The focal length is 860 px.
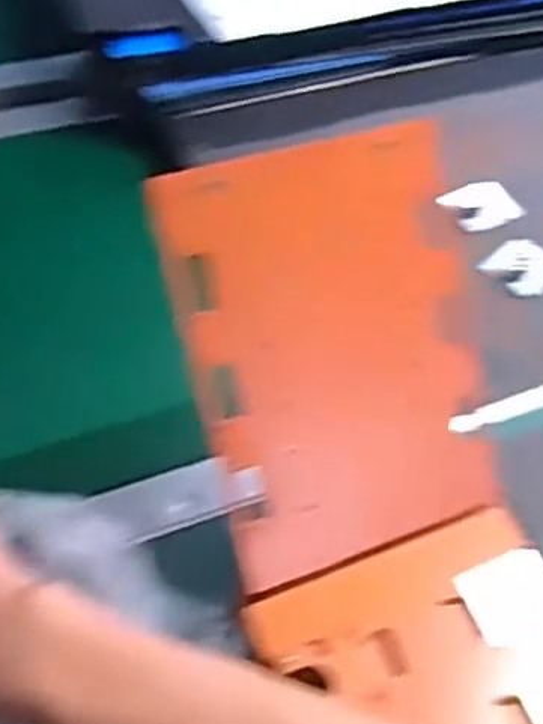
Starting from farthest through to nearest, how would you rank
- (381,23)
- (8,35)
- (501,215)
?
1. (8,35)
2. (381,23)
3. (501,215)

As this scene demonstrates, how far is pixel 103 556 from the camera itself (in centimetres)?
50.5

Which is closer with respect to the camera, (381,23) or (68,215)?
(381,23)

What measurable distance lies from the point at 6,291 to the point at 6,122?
0.579ft

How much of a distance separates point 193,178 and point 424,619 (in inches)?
11.01

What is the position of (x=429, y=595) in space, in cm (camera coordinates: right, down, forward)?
(9.3, 13.6, 50.3)

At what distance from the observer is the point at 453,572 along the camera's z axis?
1.666ft

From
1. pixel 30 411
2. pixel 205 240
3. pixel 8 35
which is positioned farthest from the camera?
pixel 30 411

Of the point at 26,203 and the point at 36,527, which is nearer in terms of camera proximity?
the point at 36,527

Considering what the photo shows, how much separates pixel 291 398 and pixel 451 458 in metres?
0.111

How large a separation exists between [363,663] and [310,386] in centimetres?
15.4

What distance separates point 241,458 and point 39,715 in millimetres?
175

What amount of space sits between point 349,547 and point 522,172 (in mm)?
413

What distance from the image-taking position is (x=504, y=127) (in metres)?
0.751

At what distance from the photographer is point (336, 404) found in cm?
49.6

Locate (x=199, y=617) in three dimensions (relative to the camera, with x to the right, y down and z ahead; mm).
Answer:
(-40, 143, 494)

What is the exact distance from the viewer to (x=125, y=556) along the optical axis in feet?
1.671

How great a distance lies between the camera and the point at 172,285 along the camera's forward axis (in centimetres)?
43.6

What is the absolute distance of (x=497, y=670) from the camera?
481mm

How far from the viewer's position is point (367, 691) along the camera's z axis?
467mm

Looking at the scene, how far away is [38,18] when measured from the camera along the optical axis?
2.729 feet

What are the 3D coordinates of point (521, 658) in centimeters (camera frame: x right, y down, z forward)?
(14.1, 16.6, 48.3)

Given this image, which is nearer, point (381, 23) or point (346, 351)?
point (346, 351)
